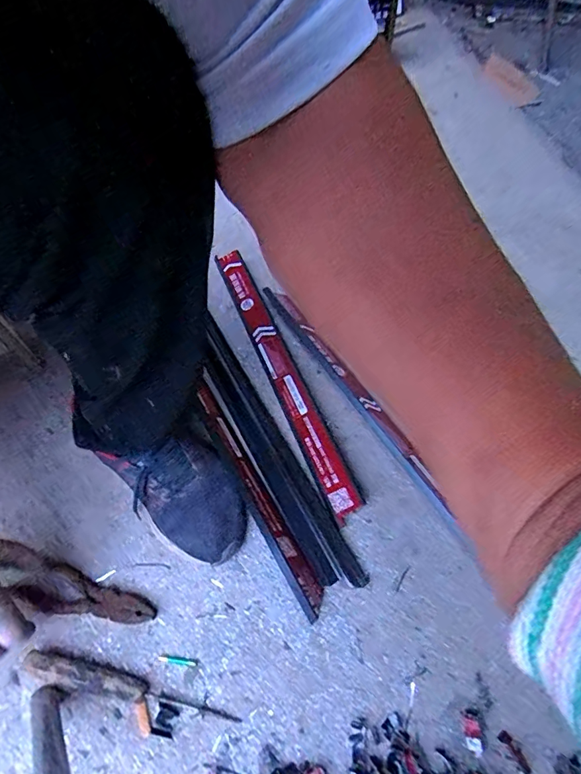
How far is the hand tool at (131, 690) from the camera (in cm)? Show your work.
Opposite edges: (30, 673), (239, 718)
Actual span across the line of sight ≈ 21.9 cm
Span in the image = √((239 - 30)² + (718 - 673)²) = 214 px
Focal length ≈ 430 px
Distance = focal length · actual span / span in the image = 430 · 21.9 / 214 = 44.0 cm
